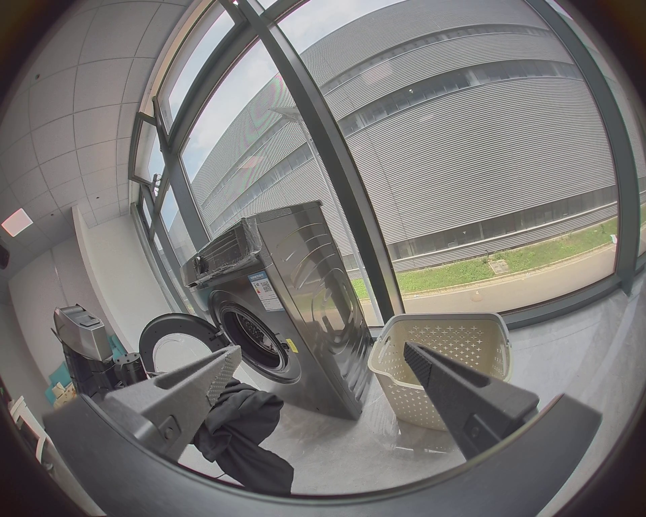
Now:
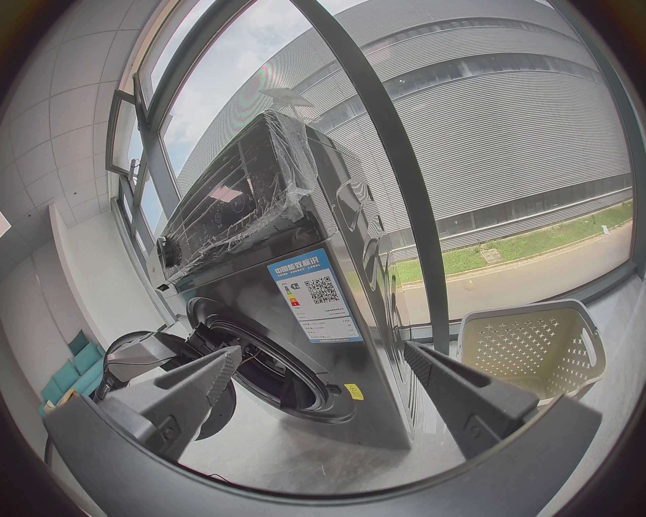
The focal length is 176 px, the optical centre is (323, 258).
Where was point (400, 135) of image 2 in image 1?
[348, 185]
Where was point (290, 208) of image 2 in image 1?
[251, 257]
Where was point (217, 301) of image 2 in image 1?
[227, 292]
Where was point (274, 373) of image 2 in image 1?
[263, 350]
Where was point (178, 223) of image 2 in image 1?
[209, 252]
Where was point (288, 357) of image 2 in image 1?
[261, 326]
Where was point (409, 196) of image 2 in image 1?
[355, 229]
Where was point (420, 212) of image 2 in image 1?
[363, 240]
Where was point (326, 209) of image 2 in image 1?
[267, 255]
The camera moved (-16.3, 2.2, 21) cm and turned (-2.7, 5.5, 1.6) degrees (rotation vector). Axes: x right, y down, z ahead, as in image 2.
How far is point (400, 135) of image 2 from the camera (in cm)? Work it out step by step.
Match in image 1: (348, 185)
Lens distortion: too large to triangulate
Depth ≈ 34.8 cm
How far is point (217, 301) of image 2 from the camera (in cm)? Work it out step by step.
Match in image 1: (227, 292)
Lens distortion: too large to triangulate
Depth ≈ 25.8 cm
